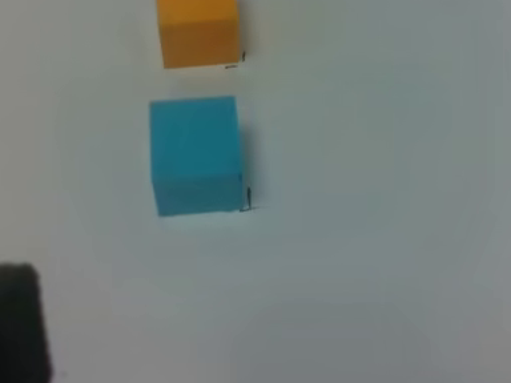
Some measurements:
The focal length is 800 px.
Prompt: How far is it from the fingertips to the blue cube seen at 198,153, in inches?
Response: 9.4in

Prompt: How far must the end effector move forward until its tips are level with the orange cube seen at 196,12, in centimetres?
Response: 28.3cm

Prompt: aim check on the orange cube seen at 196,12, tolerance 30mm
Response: no

